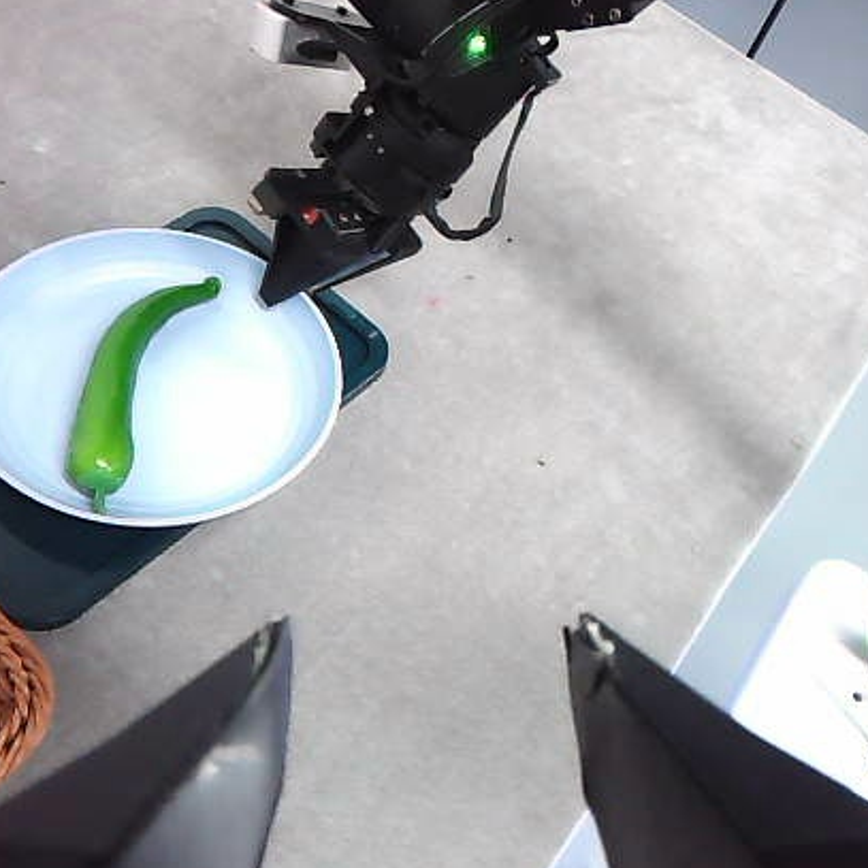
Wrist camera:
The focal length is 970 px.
Please report the left/right offset of the plate located at [239, 399] from the gripper. (in centimeters) Positive means right.
Answer:
-11.0
I need the approach-axis distance from the fingertips to the plate located at [239, 399]. (in centimeters)
Answer:
41.0
